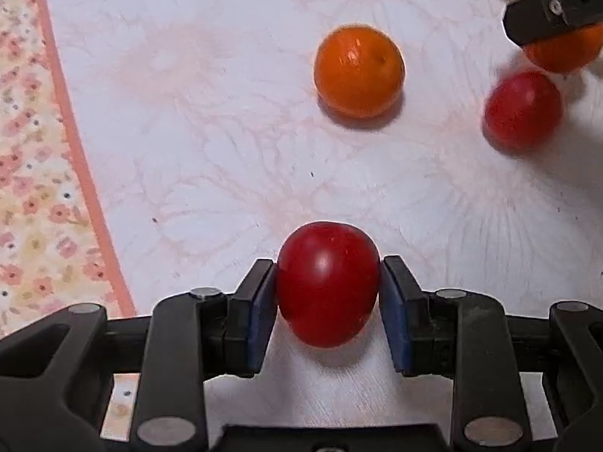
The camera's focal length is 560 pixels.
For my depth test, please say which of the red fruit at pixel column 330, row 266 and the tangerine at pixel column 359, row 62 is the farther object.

tangerine

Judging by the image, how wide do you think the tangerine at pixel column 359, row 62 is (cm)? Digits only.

3.6

